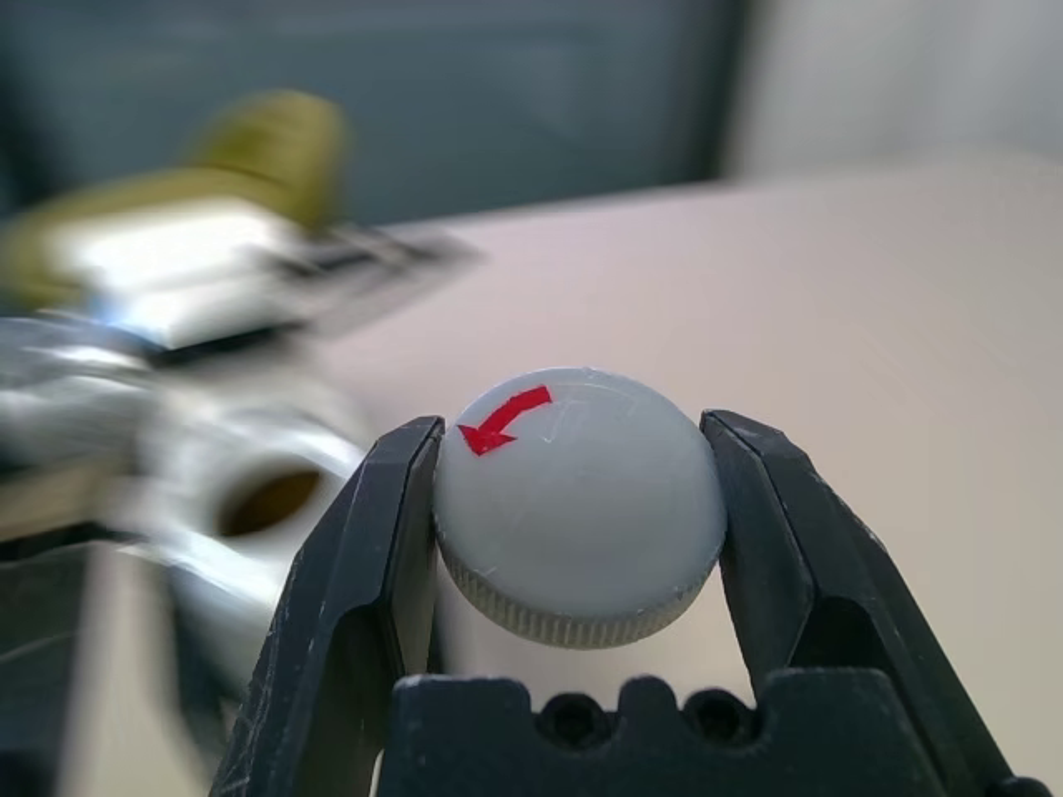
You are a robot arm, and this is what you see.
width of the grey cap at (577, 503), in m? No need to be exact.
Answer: 0.05 m
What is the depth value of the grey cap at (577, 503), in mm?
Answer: 109 mm
